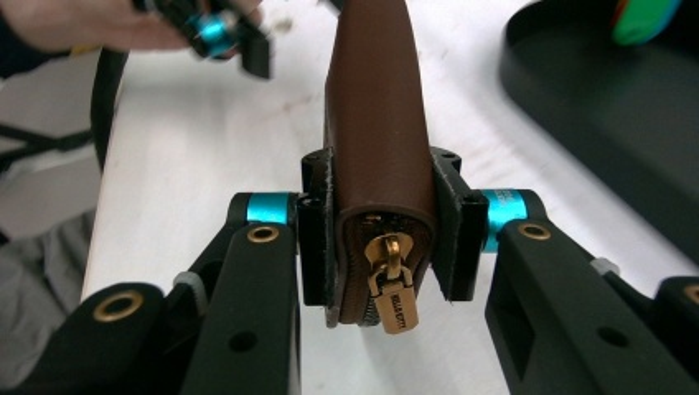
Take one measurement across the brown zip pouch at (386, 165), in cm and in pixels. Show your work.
Real size ≈ 2.7 cm
Opposite edges: (332, 166), (431, 165)
Size in the image = √((431 - 332)² + (166 - 165)²) = 99 px
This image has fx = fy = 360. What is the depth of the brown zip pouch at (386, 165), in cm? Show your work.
Depth = focal length · real size / size in the image = 360 · 2.7 / 99 = 9.8 cm
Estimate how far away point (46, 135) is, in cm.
143.4
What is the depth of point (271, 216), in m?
0.084
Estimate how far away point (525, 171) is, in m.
0.207
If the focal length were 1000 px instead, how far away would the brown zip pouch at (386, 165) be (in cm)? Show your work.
Depth = focal length · real size / size in the image = 1000 · 2.7 / 99 = 27.3 cm
